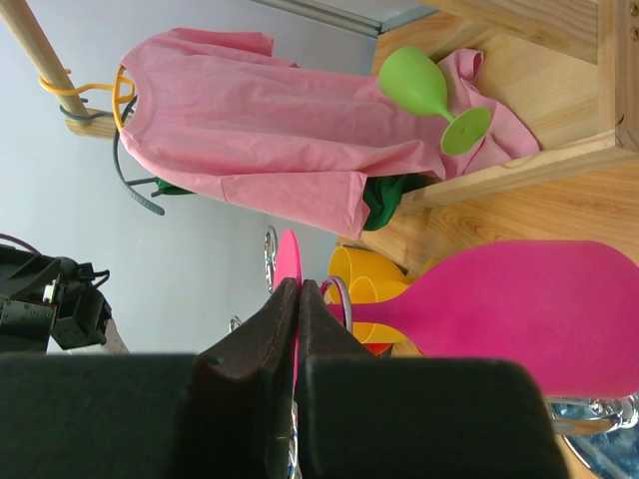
- the spot at (572, 297) camera distance (inches): 6.3
- range offset the spot at (450, 76) behind the spot at (381, 286) (inches): 3.6
- distance from camera to the spot at (570, 81) (inches): 16.5
- farther one between the spot at (426, 251) and the spot at (257, 149): spot at (426, 251)
